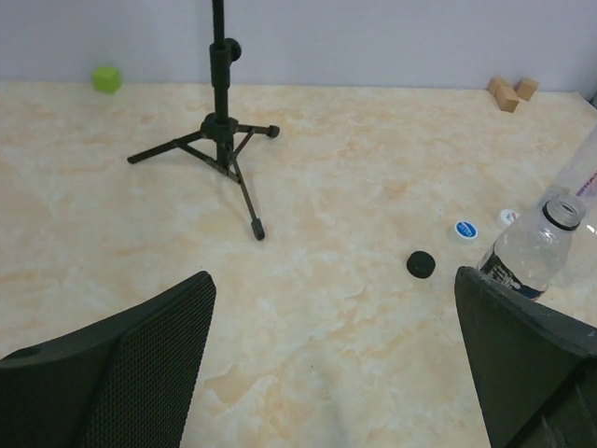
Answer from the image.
Give me the range from the camera to the point at (472,288). No need to be exact. Answer in a sentence.

The depth of the point at (472,288) is 5in.

From this vantage point, how far off is the point at (376,220)? No need to be exact. Answer in a sentence.

The distance between the camera and the point at (376,220) comes out to 19in.

How far is the point at (384,107) from me, looking through this camera? No need to be exact. Answer in a sentence.

The camera is separated from the point at (384,107) by 26in.

In this picture, how far from the camera is the point at (33,139)? No need to be exact. Answer in a sentence.

Looking through the camera, the point at (33,139) is about 20in away.

Please compute the straight-line distance between the point at (376,220) and the point at (384,107). No need to be exact. Answer in a sentence.

The estimated distance from the point at (384,107) to the point at (376,220) is 10in.

Can you tell how far the point at (123,223) is from the camera? No need to be exact. Answer in a sentence.

The point at (123,223) lies at roughly 17in from the camera.

How far from the camera would you say the point at (477,278) is? No need to be exact. Answer in a sentence.

From the lens, the point at (477,278) is about 5in away.

I'd like the distance from the camera to the point at (267,135). No need to be exact. Answer in a sentence.

The picture puts the point at (267,135) at a depth of 22in.

